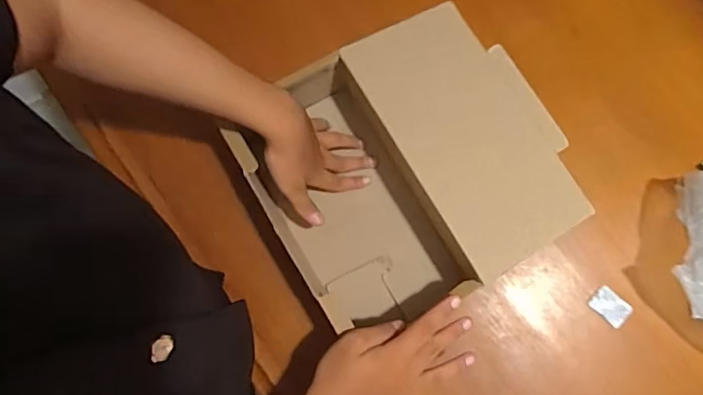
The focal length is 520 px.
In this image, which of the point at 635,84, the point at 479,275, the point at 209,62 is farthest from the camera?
the point at 635,84

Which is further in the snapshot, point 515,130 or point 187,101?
point 515,130

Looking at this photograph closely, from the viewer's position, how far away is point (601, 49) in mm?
592

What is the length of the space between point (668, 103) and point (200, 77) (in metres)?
0.506

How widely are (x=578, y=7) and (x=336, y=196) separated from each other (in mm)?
375

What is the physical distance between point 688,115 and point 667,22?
12.1 centimetres

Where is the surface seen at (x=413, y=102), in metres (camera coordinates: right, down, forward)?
(0.063, -0.096, 0.521)

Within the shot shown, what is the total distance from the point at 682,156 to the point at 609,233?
0.405 feet

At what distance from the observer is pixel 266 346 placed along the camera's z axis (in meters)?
0.570

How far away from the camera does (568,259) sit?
0.559 m

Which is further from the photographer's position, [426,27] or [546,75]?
[546,75]

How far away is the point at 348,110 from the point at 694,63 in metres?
0.415

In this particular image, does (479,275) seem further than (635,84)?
No

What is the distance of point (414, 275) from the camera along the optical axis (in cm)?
56.6

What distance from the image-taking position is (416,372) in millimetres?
451

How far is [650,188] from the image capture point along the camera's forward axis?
0.562 meters

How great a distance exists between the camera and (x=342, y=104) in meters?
0.611

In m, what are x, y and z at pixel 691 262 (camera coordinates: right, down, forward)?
(0.326, 0.063, 0.471)

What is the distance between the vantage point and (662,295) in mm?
544

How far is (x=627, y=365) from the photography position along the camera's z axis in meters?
0.533

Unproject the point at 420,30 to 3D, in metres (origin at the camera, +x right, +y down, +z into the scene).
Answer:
(0.070, -0.170, 0.520)

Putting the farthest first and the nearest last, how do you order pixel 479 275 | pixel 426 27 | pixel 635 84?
pixel 635 84 > pixel 426 27 > pixel 479 275

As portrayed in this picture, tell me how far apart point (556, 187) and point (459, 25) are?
0.192m
